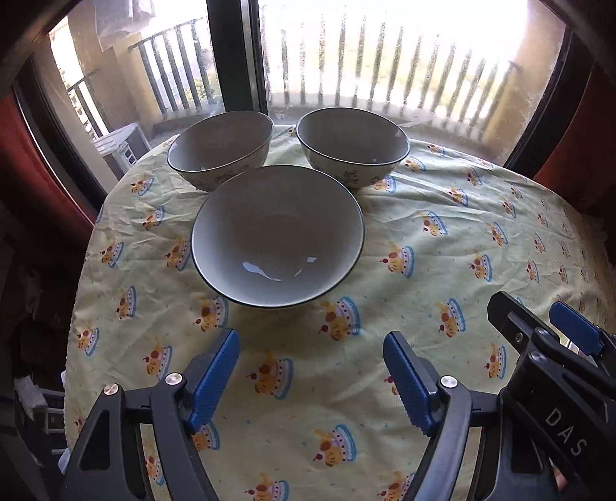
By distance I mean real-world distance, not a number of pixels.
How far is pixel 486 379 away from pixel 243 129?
0.404 meters

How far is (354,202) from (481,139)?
2242mm

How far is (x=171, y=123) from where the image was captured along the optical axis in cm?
162.3

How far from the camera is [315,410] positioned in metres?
0.171

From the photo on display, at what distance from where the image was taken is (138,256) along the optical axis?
0.756ft

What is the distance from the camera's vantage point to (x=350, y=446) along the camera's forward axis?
0.157 m

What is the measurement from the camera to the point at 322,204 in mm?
193

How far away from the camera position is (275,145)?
0.312 meters

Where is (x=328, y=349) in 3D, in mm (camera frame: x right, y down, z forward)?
(16, 68, 192)

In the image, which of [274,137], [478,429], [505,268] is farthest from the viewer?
[274,137]

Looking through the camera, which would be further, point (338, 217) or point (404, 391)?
point (338, 217)

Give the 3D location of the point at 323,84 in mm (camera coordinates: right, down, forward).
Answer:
(30, -431, 431)

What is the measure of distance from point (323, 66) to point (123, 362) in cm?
63.2

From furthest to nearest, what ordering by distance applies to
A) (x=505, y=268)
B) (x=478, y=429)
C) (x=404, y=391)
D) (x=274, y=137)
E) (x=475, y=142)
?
(x=475, y=142), (x=274, y=137), (x=505, y=268), (x=478, y=429), (x=404, y=391)

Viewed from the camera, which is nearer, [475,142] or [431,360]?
[431,360]

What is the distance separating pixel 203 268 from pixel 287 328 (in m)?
0.090

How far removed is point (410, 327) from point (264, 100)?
565 millimetres

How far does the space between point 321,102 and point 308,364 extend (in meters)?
0.563

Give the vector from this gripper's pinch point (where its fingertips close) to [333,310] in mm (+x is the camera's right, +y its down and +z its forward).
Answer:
(20, 1, 78)

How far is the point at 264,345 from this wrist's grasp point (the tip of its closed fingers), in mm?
80

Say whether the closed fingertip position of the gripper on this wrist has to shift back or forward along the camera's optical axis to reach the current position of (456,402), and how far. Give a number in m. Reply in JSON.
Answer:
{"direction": "back", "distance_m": 0.072}

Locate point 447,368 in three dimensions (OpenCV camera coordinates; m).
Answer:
(0.131, 0.094, 0.185)

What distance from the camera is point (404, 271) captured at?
8.85 inches

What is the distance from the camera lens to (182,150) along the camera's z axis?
0.230 meters

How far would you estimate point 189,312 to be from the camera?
0.204 m

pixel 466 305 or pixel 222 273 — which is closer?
pixel 222 273

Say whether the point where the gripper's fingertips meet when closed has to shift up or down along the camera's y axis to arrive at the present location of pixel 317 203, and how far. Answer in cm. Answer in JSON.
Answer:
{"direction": "up", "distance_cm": 9.0}
